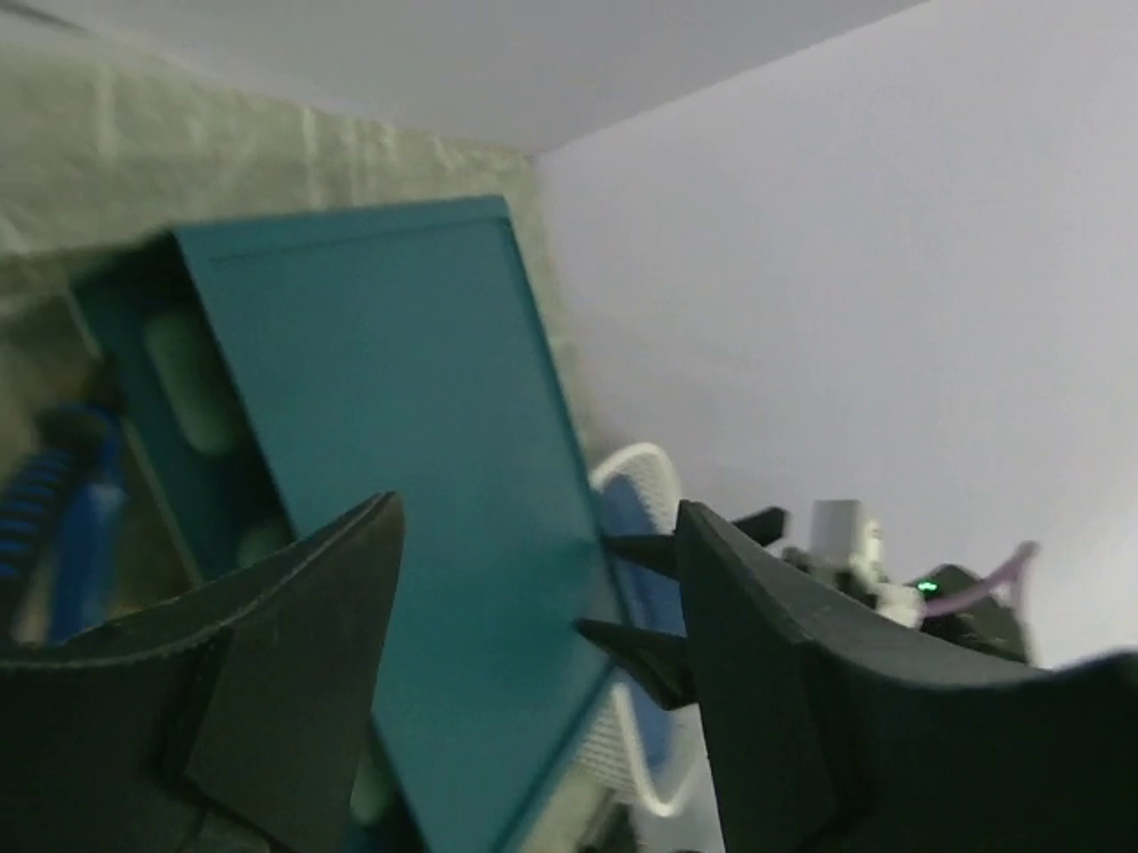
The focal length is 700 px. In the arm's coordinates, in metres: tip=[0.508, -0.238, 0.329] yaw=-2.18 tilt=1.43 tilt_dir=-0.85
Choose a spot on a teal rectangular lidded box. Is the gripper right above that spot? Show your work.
Teal rectangular lidded box: pixel (392, 462)
Going straight down, the gripper lands at: (46, 594)
Gap right in the picture ≈ 0.097 m
Gap up in the picture ≈ 0.073 m
Picture right, in the arm's axes = (cos(yaw), sin(yaw)) = (cos(-2.18), sin(-2.18)) = (-0.572, -0.820)
Picture up, in the arm's axes = (-sin(yaw), cos(yaw)) = (0.820, -0.572)
Move = gap right · picture right + gap up · picture up = 0.097 · (-0.572, -0.820) + 0.073 · (0.820, -0.572) = (0.004, -0.121) m
Target = tip + move = (0.508, -0.238) + (0.004, -0.121) = (0.512, -0.359) m
Distance to move = √(0.004² + (-0.121)²) = 0.121 m
Lined up (within 0.02 m)? 0.121 ≥ 0.02, so no
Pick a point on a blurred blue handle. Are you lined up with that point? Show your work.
Blurred blue handle: pixel (63, 516)
Going straight down, the gripper lands at: (46, 594)
Gap right in the picture ≈ -0.005 m, ignoring height (the point only appears right of the landing spot because of the viewpoint)
Gap up in the picture ≈ 0.027 m
Picture right, in the arm's axes = (cos(yaw), sin(yaw)) = (cos(-2.18), sin(-2.18)) = (-0.572, -0.820)
Picture up, in the arm's axes = (-sin(yaw), cos(yaw)) = (0.820, -0.572)
Move = gap right · picture right + gap up · picture up = -0.005 · (-0.572, -0.820) + 0.027 · (0.820, -0.572) = (0.025, -0.011) m
Target = tip + move = (0.508, -0.238) + (0.025, -0.011) = (0.533, -0.249) m
Distance to move = √(0.025² + (-0.011)²) = 0.027 m
Lined up (within 0.02 m)? 0.027 ≥ 0.02, so no
